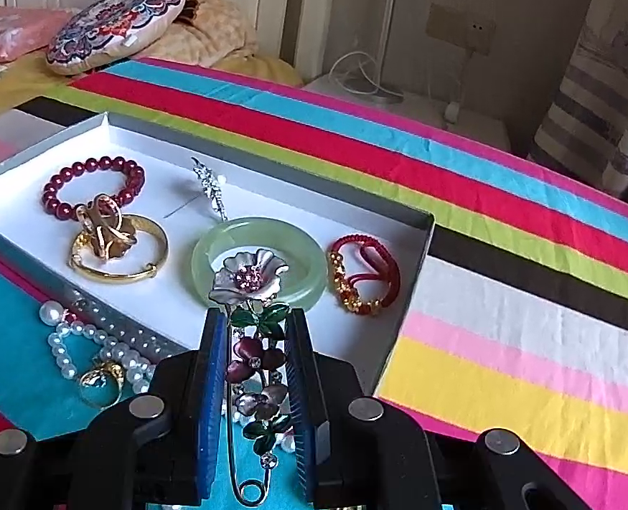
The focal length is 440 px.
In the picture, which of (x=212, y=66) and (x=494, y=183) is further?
(x=212, y=66)

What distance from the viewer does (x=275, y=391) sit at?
0.386 ft

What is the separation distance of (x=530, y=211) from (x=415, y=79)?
0.820 m

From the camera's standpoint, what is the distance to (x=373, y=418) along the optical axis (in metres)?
0.080

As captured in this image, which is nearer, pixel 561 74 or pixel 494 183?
pixel 494 183

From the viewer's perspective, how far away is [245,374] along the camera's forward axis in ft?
0.385

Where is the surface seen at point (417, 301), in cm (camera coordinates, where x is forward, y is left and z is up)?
(27.5, -6.6, -3.0)

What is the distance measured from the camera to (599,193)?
0.473m

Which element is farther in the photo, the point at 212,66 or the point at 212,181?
the point at 212,66

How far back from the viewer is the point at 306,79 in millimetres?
1152

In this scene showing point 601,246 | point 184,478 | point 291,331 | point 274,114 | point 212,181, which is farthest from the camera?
point 274,114

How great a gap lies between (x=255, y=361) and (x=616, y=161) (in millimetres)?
681

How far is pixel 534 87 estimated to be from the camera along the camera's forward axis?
99.3 centimetres

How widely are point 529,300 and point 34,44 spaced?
1453 mm

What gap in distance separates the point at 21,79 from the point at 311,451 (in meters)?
1.205

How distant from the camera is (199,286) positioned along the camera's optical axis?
238mm

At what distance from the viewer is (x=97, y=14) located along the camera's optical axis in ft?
2.926

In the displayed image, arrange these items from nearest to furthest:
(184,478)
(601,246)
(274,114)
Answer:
(184,478) < (601,246) < (274,114)

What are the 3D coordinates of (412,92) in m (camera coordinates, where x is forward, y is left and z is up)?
(1.117, -0.274, 0.430)

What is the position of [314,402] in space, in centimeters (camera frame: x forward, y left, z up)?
(8.6, -0.1, -3.0)

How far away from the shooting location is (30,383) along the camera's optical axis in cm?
17.8

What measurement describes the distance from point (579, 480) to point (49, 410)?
26.9 cm

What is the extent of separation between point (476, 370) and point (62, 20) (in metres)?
1.533
